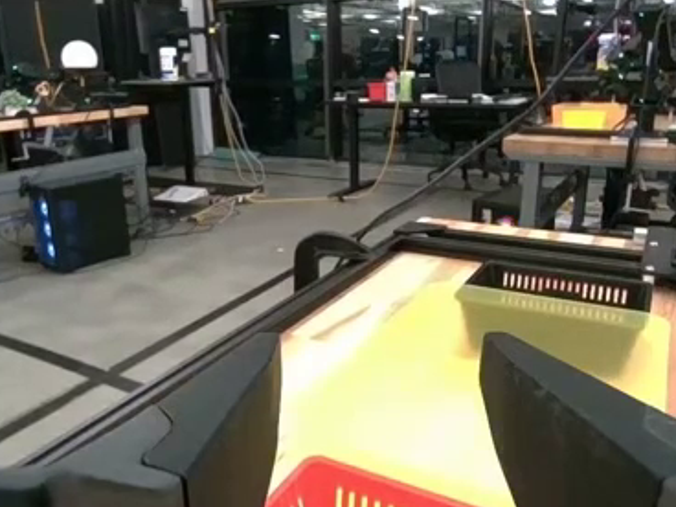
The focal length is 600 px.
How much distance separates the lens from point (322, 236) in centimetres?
74.1

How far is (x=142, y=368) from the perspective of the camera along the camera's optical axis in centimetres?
227.0

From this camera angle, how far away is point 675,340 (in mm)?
549

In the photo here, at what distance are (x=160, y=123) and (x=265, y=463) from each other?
5.170 meters

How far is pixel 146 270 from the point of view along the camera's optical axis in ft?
10.947

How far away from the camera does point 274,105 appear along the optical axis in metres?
5.606

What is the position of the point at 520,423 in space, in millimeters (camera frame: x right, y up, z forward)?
(27, -25, 88)

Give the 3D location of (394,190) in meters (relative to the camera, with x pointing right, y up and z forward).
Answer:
(0.465, 0.528, 4.980)

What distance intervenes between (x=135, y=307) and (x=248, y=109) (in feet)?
10.778

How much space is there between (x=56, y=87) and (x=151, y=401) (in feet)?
10.783

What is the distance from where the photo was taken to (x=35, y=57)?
10.462 ft

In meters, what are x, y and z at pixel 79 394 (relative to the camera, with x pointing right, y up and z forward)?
(-0.912, -0.496, 2.080)

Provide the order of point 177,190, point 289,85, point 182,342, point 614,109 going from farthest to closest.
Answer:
point 289,85
point 177,190
point 182,342
point 614,109

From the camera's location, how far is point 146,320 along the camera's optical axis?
8.840 feet

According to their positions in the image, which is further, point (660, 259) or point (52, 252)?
point (52, 252)

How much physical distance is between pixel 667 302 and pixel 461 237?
28.8 centimetres

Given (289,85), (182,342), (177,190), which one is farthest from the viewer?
(289,85)

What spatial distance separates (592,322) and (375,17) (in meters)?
5.010

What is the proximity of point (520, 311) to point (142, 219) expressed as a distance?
12.224 feet

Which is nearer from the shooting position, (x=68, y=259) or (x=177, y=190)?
(x=68, y=259)

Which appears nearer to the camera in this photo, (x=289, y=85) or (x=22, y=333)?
(x=22, y=333)

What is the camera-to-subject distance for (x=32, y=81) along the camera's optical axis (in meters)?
3.163

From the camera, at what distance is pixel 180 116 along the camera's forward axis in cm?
491.9
